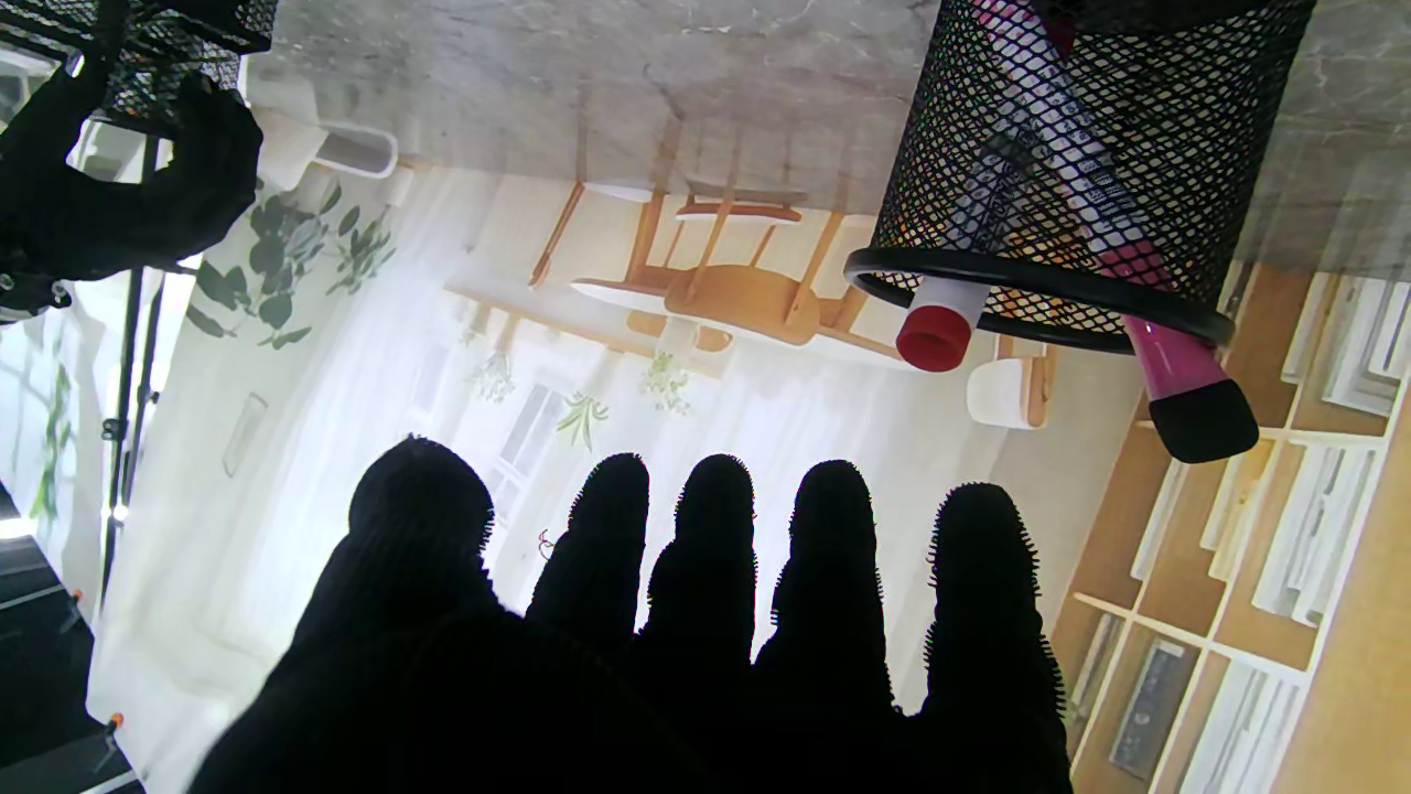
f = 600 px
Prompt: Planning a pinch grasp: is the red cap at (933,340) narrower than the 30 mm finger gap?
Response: Yep.

